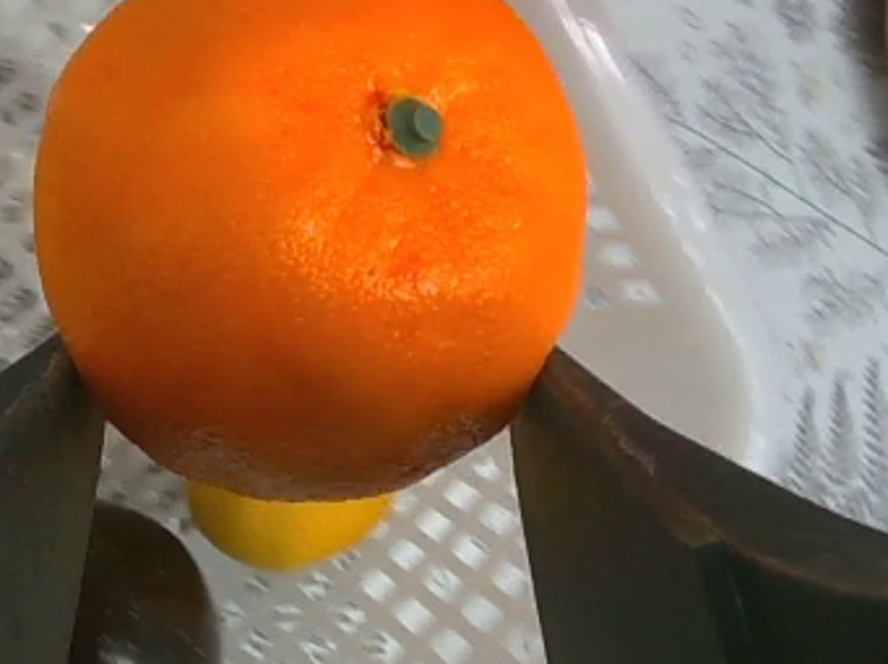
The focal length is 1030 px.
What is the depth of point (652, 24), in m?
0.34
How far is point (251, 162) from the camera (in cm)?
11.1
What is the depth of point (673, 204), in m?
0.21
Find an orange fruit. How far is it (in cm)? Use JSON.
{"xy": [311, 162], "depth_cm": 11.1}
